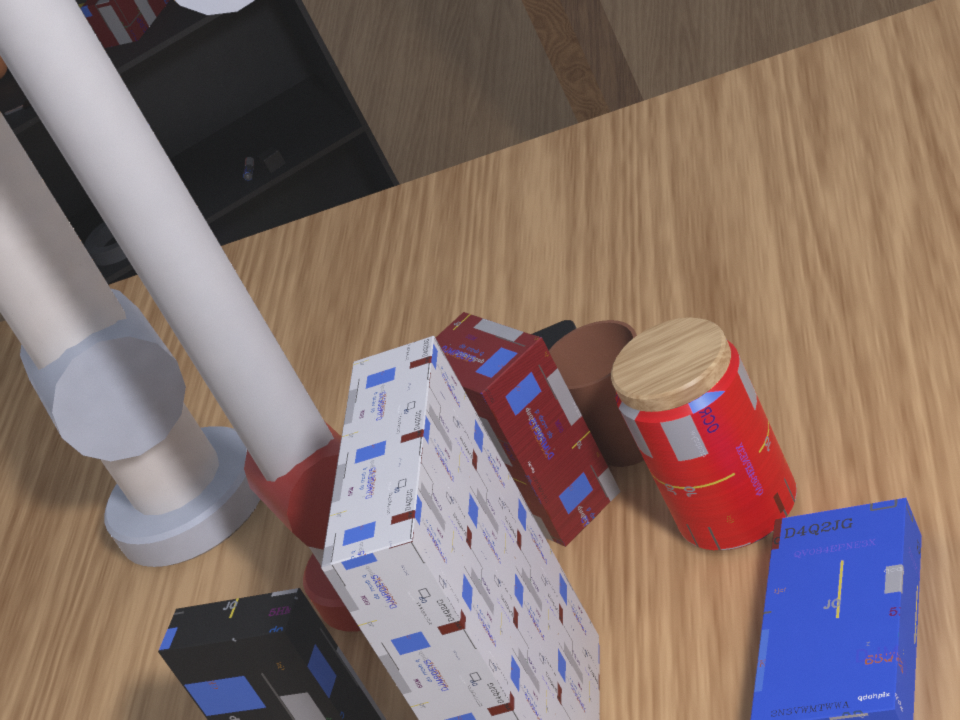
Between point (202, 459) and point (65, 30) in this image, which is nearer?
point (65, 30)

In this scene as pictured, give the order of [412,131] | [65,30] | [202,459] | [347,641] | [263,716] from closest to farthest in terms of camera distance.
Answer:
[65,30]
[263,716]
[347,641]
[202,459]
[412,131]

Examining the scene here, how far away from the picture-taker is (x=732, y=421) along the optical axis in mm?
1352

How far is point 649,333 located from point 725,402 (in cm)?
8.1

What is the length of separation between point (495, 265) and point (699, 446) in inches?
20.47

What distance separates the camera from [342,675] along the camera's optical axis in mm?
1336

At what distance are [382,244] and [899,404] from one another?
645 mm

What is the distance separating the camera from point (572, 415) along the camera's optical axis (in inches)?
57.69

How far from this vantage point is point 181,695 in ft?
5.067

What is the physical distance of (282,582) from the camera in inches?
63.04

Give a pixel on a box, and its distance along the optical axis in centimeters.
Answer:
(531, 423), 144.2 centimeters

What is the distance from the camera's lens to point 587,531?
149.5cm

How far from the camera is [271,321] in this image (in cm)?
192.3

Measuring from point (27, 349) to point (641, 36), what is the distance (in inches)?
86.77

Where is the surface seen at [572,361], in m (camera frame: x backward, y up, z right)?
(-1.541, -0.001, 0.070)

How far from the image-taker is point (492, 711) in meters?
1.181

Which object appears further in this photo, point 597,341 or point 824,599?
point 597,341

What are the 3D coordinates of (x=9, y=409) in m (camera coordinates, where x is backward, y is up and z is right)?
(-2.003, -0.049, -0.465)
